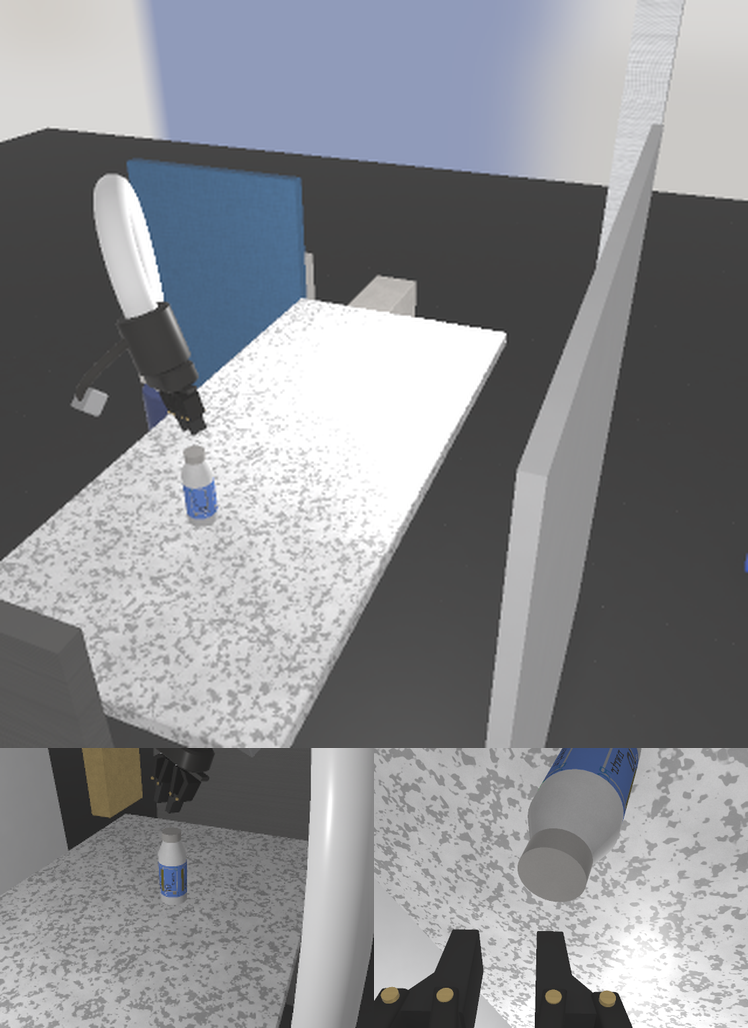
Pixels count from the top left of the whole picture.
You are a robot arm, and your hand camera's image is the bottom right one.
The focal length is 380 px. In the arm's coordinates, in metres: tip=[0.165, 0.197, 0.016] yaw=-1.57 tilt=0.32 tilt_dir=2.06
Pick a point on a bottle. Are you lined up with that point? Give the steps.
Bottle: at (578, 814)
Going straight down, the gripper lands at: (540, 880)
Offset right in the picture: about 0.009 m
Offset up in the picture: about 0.020 m
Picture right, in the arm's axes = (cos(yaw), sin(yaw)) = (cos(-1.57), sin(-1.57)) = (0.001, -1.000)
Picture up, in the arm's axes = (-sin(yaw), cos(yaw)) = (1.000, 0.001)
Move = offset right * picture right + offset up * picture up = 0.009 * (0.001, -1.000) + 0.020 * (1.000, 0.001) = (0.020, -0.009) m
Goal = tip + move = (0.165, 0.197) + (0.020, -0.009) = (0.185, 0.188) m
Distance to move = sqrt(0.020^2 + (-0.009)^2) = 0.022 m
Lined up (within 0.02 m)? 0.022 >= 0.02, so no
